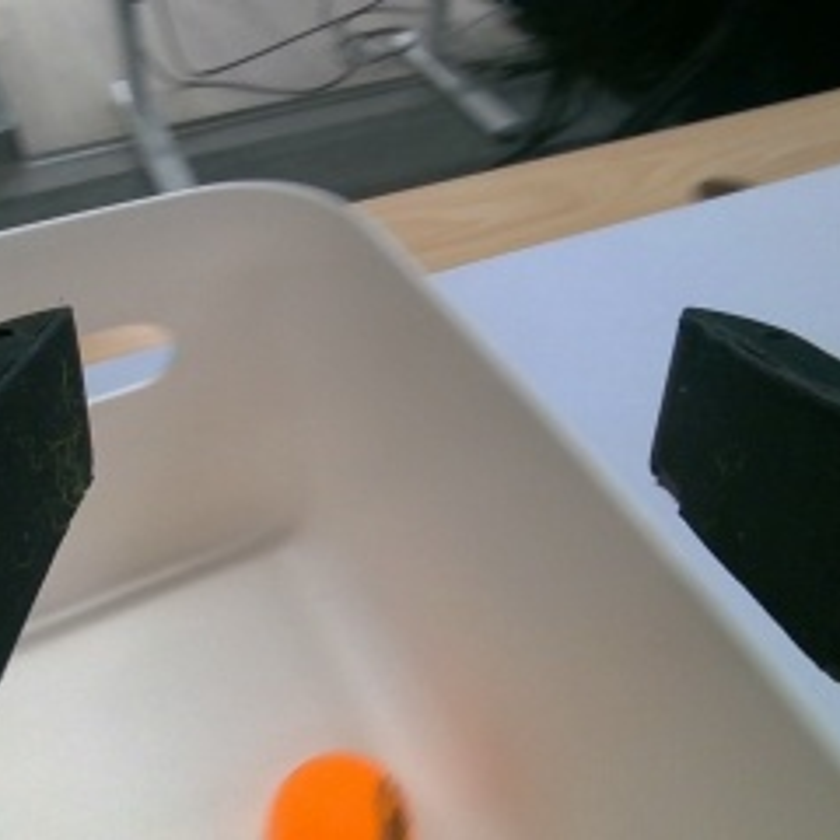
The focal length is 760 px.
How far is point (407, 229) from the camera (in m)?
0.470
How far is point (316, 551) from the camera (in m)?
0.284
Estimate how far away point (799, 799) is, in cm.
12.2
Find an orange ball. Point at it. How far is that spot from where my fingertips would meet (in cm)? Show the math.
Where the fingertips would meet: pixel (358, 387), depth ~ 10.8 cm
Orange ball: pixel (337, 803), depth ~ 21.8 cm
Forward = object depth - fingertip depth = 21.8 - 10.8 = 11.0 cm
Right of the fingertips ~ -0.1 cm
Down from the fingertips ~ 11.5 cm
Distance = sqrt(forward**2 + right**2 + down**2) = sqrt(11.0**2 + (-0.1)**2 + 11.5**2) = 15.9 cm
